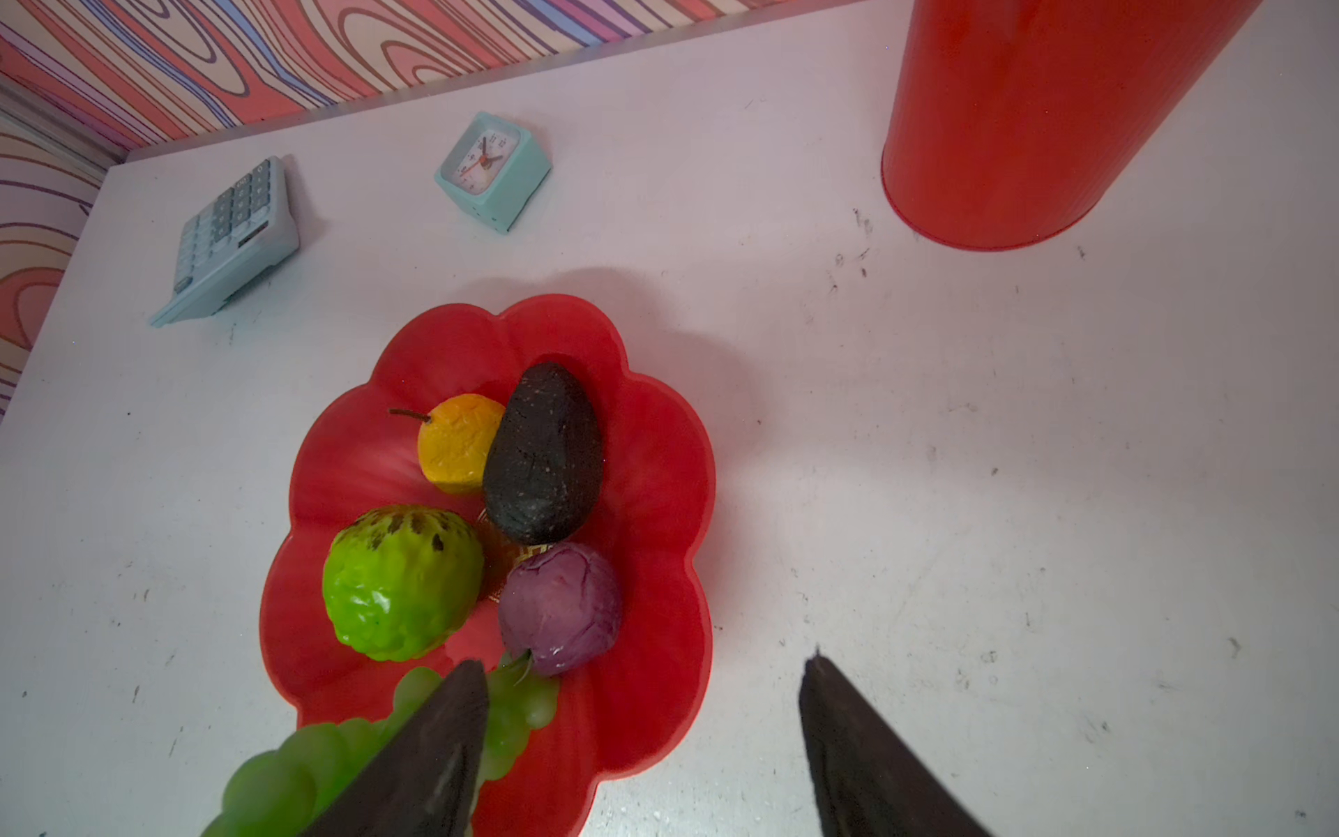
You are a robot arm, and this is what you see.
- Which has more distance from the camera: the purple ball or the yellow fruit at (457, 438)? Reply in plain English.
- Of the yellow fruit at (457, 438) and the purple ball, the more remote from the camera is the yellow fruit.
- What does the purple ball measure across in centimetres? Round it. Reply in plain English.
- The estimated width of the purple ball is 6 cm.
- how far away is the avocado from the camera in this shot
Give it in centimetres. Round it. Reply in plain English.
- The avocado has a depth from the camera of 22 cm.
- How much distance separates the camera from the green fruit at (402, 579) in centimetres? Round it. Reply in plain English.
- The green fruit at (402, 579) appears at a camera distance of 21 cm.
